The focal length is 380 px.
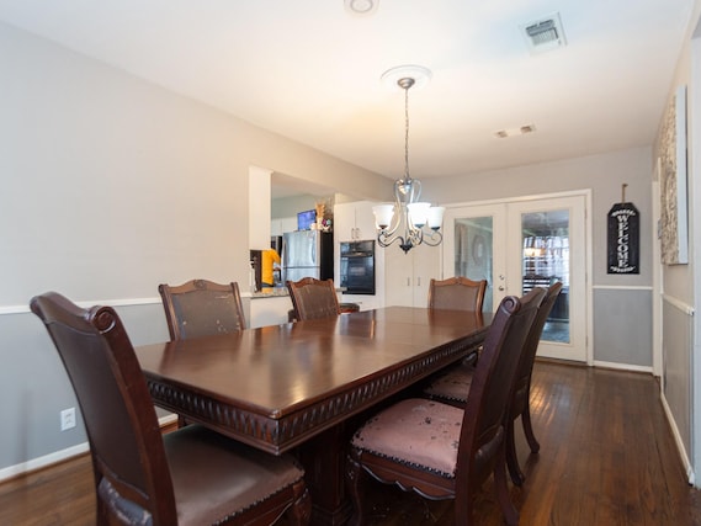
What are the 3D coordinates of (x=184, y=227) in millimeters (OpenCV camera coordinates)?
(-1212, -261, 2811)

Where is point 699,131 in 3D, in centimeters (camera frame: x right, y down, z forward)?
(172, -65, 189)

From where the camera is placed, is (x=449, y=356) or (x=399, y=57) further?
(x=399, y=57)

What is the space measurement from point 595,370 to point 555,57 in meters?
3.26

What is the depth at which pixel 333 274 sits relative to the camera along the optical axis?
583cm

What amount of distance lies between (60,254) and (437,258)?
417 centimetres

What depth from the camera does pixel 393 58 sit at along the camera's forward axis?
232 cm

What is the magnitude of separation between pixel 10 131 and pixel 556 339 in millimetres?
5097

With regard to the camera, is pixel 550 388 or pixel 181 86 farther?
pixel 550 388

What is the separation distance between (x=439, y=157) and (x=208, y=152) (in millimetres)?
2529

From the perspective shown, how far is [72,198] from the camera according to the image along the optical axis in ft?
7.39

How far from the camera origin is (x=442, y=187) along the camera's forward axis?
524 centimetres

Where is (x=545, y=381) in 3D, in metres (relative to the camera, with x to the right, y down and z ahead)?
(1.87, 1.13, 3.67)

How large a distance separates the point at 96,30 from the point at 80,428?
225 cm

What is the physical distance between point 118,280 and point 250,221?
116 cm

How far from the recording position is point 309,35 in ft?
6.91

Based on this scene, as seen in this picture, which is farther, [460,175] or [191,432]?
[460,175]

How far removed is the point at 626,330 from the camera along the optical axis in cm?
403

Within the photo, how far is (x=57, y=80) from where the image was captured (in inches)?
86.9

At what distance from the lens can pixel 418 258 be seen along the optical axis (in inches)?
211

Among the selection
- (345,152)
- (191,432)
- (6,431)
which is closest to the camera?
(191,432)

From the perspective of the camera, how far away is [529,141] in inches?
148

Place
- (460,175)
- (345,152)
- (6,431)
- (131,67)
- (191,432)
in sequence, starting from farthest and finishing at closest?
1. (460,175)
2. (345,152)
3. (131,67)
4. (6,431)
5. (191,432)
